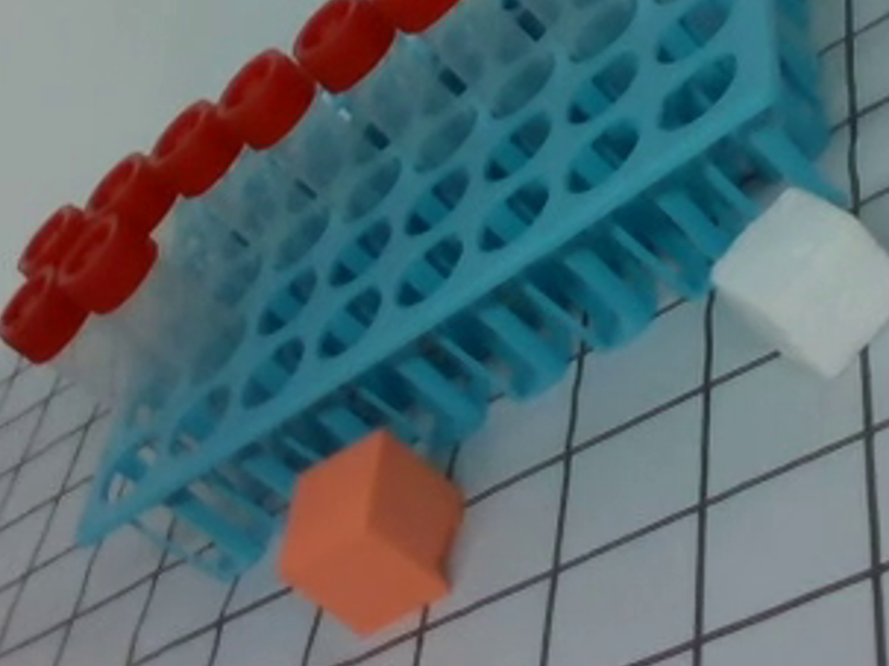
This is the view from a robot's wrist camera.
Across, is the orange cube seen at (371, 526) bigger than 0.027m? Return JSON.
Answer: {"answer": true}
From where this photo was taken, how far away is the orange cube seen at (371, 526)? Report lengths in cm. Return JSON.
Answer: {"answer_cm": 44.3}
